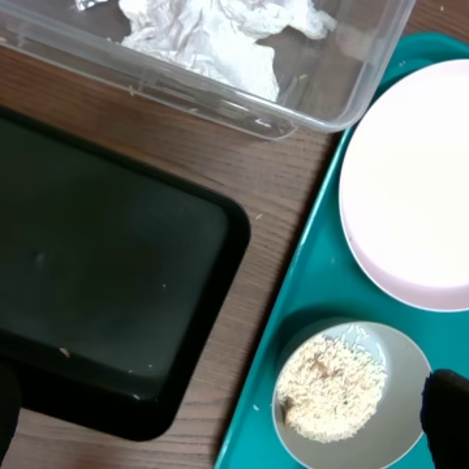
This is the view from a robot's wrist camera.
How far left or right of the fingertips is the round pale pink-white plate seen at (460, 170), in inches?
7.3 in to the right
How far is the black tray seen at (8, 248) displaced sideways from the gripper fingers, in inches?
6.2 in to the left
How far must you still advance to be level with the black tray, in inches?
7.9 in
